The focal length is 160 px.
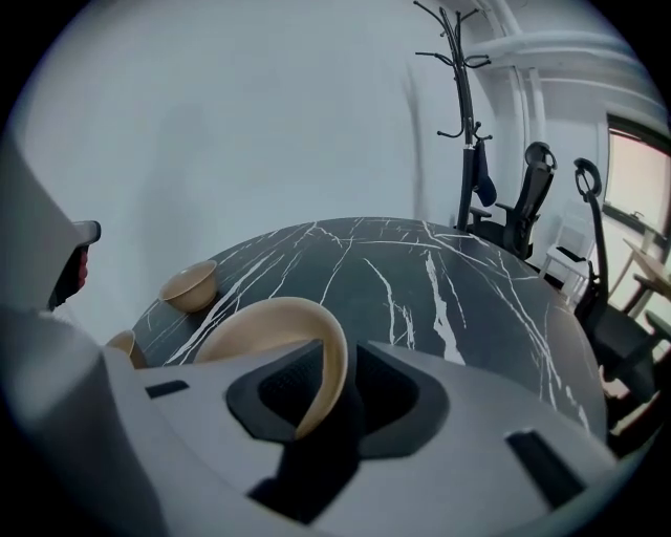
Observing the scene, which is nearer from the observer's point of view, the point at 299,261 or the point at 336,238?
the point at 299,261

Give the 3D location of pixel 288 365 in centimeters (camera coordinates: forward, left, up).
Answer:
(7.0, 2.5, -5.2)

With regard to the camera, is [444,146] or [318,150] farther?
[444,146]

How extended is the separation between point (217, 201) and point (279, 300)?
0.670 metres

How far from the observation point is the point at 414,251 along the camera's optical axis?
0.959ft

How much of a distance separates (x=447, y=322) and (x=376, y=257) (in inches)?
6.53

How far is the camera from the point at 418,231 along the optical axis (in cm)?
37.7

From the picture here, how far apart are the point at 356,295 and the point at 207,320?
0.226 m

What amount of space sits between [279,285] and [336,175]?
61.4 centimetres

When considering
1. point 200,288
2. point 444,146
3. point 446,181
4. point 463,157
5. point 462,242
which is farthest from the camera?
point 446,181

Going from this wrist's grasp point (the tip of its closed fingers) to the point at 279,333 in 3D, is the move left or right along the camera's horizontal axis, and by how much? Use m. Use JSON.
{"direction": "left", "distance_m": 0.047}

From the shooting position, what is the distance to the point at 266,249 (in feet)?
1.308

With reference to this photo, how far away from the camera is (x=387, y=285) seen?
0.217m

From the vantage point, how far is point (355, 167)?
2.232 ft

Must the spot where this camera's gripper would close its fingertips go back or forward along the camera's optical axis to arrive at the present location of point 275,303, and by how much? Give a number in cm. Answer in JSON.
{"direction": "forward", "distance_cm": 2.3}

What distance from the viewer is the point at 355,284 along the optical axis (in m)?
0.227

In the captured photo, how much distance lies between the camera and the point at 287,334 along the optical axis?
133 mm

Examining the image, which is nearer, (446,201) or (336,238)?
(336,238)

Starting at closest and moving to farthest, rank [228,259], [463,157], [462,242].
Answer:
[462,242] → [228,259] → [463,157]

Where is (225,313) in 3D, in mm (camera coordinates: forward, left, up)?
(199, 167, -73)

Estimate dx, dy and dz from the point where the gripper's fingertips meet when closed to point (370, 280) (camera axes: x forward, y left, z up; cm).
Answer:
(12.5, -5.4, 2.8)

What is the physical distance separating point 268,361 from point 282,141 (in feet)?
2.431

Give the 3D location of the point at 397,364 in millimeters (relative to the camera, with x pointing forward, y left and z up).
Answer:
(70, -30, -51)

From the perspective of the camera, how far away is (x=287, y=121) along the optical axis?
1.624 feet

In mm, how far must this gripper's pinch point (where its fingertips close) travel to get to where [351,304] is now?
92

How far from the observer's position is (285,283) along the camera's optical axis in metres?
0.250

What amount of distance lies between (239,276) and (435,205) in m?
1.176
